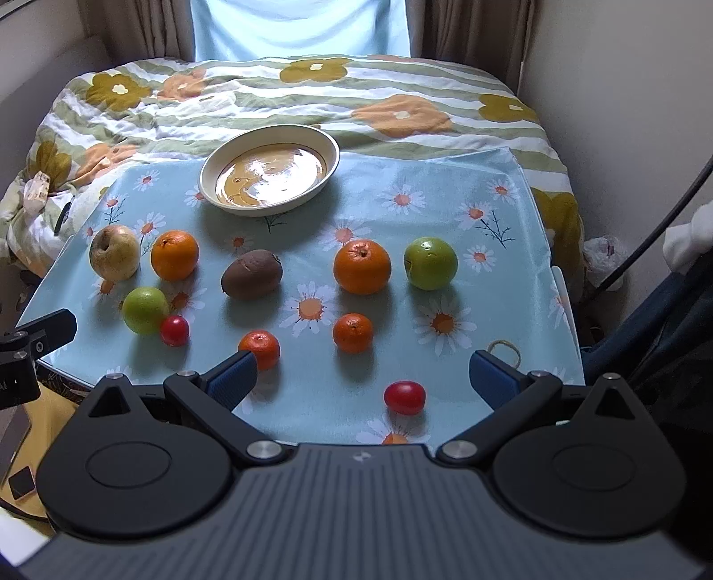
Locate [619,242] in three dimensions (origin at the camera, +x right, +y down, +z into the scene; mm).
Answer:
(698, -84, 693)

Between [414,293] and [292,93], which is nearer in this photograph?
[414,293]

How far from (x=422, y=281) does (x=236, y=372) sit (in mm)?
240

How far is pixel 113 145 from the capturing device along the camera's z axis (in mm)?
885

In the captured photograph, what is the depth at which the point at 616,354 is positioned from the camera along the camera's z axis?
1.105 feet

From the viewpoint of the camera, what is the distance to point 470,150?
0.781 m

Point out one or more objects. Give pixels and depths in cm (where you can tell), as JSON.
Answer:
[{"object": "rubber band", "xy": [505, 348]}, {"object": "empty cream bowl", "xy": [268, 171], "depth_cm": 45.5}]

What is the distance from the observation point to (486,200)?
0.428 meters

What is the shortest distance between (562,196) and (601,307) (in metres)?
0.376

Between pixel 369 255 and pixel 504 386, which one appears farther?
pixel 369 255

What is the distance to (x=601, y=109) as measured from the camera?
70.7cm

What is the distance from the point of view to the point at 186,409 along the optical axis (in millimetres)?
70

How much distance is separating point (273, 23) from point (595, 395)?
182.9 cm

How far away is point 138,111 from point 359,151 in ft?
3.087

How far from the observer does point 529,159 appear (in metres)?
0.732

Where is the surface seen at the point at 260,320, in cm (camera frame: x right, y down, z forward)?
(-10.2, 4.7, 32.5)

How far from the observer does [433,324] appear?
12.72 inches

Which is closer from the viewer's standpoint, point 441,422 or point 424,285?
point 441,422
